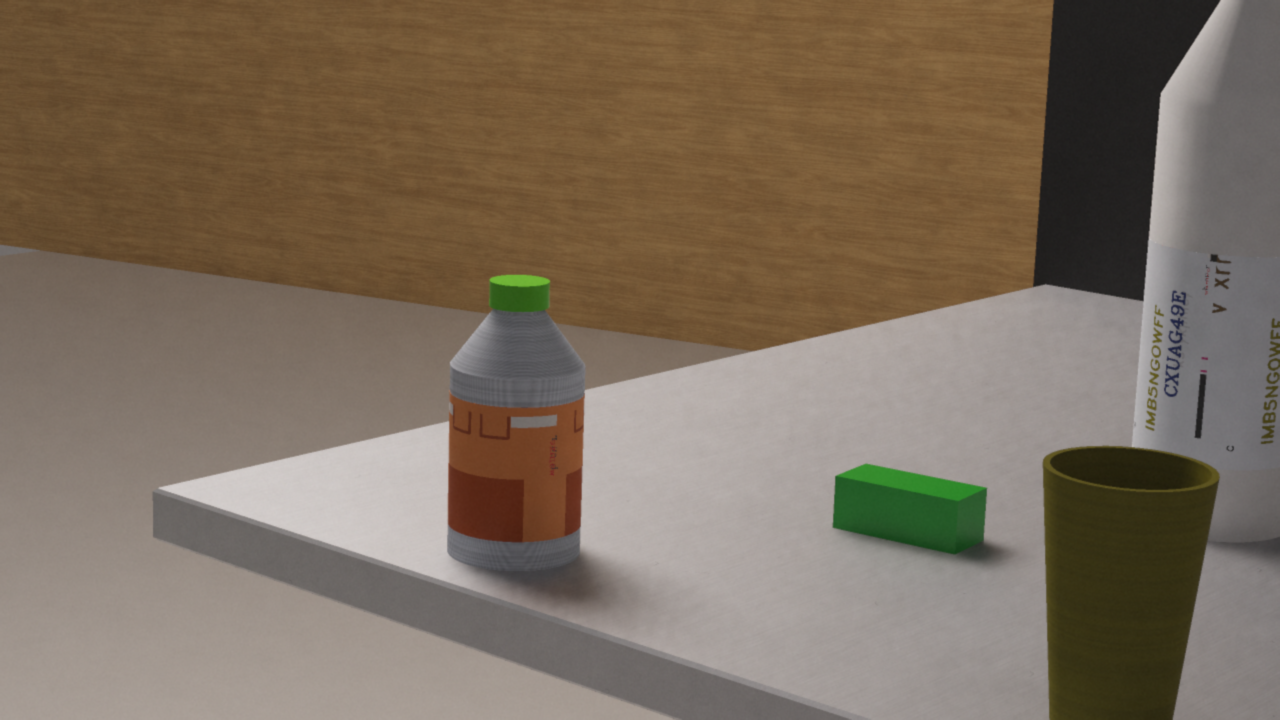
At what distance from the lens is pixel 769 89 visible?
17.210ft

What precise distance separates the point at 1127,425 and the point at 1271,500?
0.248 metres

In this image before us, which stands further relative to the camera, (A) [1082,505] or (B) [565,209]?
(B) [565,209]

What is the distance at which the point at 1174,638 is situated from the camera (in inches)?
38.14

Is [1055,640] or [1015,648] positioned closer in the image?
[1055,640]

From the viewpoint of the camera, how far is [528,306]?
1.171m

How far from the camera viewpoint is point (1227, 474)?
126.3cm

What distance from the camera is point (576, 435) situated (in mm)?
1185

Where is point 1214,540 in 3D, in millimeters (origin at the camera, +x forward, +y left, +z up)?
(1272, -307, -97)

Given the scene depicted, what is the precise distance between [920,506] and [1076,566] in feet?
0.913

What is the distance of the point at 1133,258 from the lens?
1.930 metres

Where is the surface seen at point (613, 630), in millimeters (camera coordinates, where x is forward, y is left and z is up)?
(1099, 12, -125)

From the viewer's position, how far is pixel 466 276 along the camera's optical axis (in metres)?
5.698

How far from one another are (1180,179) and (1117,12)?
2.270 ft

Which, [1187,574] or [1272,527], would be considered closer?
[1187,574]

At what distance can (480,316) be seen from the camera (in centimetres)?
565.4

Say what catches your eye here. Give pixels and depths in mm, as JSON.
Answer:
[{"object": "bottle", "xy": [516, 436], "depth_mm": 1165}]
